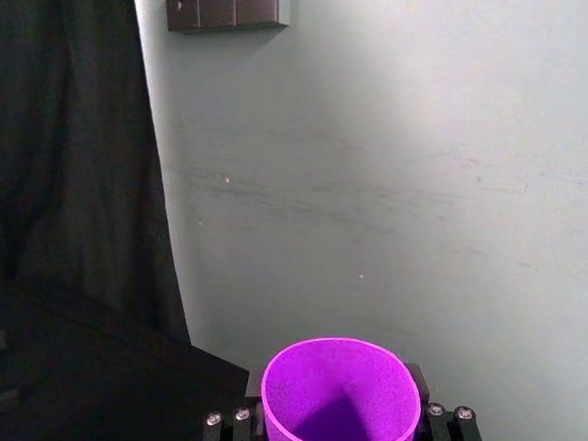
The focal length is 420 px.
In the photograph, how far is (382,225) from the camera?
72.8 cm

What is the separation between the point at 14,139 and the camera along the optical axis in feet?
2.579

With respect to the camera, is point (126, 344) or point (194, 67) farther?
point (194, 67)

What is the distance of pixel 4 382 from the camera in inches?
21.32

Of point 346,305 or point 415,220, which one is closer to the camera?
point 415,220

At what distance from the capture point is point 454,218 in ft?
2.163

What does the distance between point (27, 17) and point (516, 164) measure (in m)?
0.865

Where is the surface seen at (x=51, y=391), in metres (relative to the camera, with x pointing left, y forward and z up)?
(0.305, 0.526, -0.216)

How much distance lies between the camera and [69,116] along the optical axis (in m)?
0.847

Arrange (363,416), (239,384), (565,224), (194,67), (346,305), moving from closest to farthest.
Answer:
(363,416), (239,384), (565,224), (346,305), (194,67)

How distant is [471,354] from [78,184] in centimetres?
83.7

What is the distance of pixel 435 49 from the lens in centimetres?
61.7

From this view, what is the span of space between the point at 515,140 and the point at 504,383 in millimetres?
399

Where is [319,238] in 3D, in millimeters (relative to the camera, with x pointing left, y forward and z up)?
(-49, 805, -35)

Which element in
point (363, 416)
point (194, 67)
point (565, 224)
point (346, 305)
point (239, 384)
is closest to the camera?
point (363, 416)

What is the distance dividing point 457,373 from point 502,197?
0.324 metres

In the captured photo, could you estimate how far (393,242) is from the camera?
724 mm

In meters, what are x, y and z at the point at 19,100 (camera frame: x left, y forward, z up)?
(0.502, 0.779, 0.220)

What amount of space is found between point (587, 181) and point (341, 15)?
0.444 meters

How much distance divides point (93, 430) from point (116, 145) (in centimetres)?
60.0

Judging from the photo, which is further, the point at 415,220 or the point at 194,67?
the point at 194,67

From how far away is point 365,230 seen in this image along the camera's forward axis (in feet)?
2.455

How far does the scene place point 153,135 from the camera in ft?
2.872
